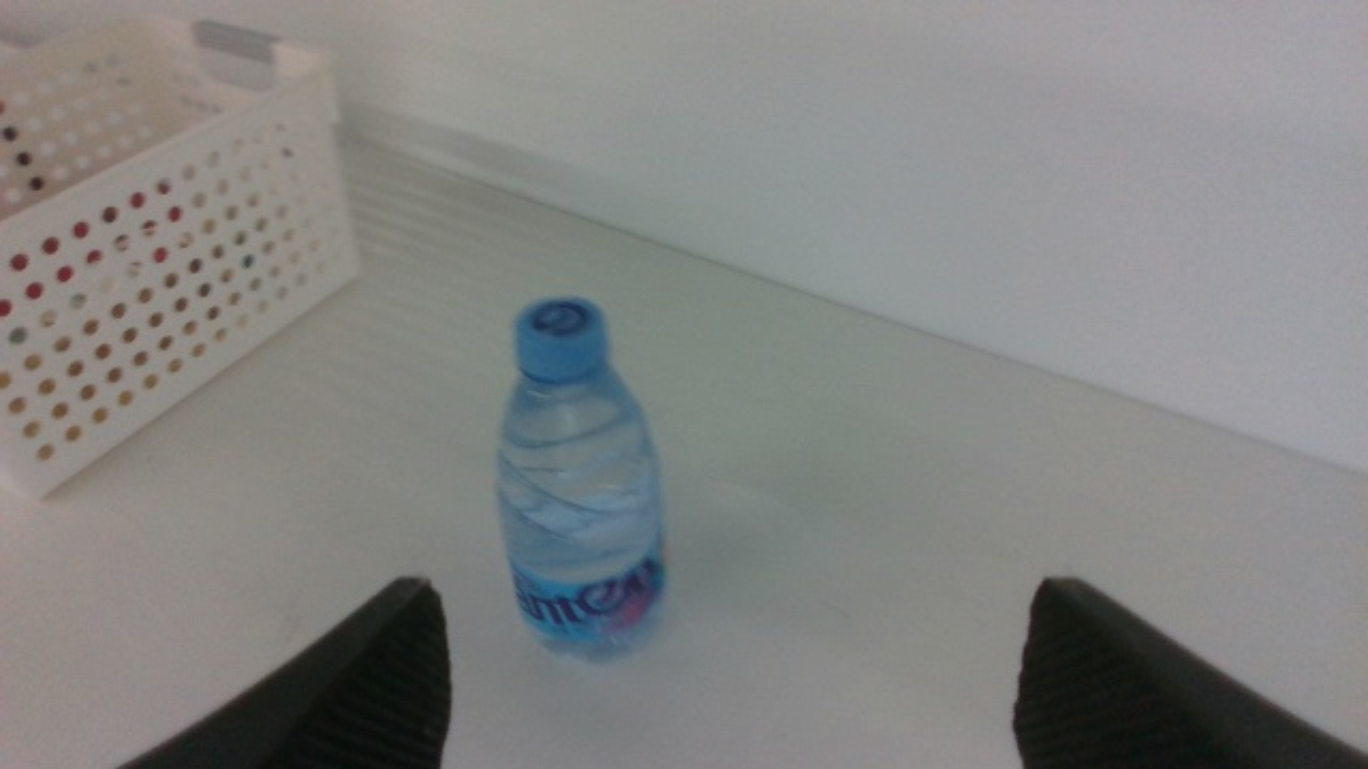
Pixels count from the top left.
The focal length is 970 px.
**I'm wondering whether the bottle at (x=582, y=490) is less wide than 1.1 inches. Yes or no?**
No.

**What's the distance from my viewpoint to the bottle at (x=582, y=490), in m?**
0.345 metres.

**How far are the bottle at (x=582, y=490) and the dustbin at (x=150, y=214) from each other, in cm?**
29.7 centimetres.

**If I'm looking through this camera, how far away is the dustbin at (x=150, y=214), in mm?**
486 millimetres.

